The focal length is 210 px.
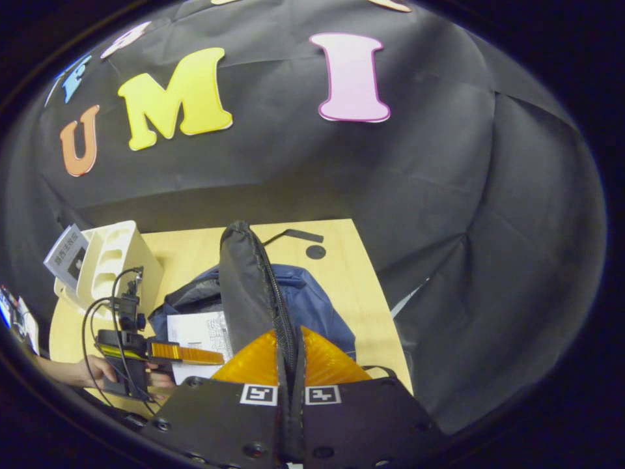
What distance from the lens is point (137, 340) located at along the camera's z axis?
179 mm

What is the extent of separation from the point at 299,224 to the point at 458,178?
0.56m

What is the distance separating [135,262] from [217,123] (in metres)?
0.45

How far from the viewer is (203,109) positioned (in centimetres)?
40.7

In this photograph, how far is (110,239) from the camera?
1.213ft

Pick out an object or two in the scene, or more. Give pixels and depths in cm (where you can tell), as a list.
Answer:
- white book (198, 333)
- blue bag (312, 305): 39.8 cm
- white bookshelf (117, 260): 34.7 cm

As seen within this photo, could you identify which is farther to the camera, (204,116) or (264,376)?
(204,116)

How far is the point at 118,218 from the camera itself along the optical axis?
1.925 ft

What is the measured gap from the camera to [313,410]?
0.159 ft

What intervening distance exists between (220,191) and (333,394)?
0.64m

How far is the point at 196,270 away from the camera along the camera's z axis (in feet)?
1.80

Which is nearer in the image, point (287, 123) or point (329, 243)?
point (287, 123)

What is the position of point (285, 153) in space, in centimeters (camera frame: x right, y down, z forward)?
(-6.4, -24.2, 52.2)

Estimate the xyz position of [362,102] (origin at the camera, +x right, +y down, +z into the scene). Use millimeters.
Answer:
(131, -364, 419)

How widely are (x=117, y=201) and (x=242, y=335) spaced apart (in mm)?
804

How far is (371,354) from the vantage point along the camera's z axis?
1.218 ft

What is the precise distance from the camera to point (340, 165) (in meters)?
0.56

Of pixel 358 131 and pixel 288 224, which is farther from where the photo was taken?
pixel 288 224
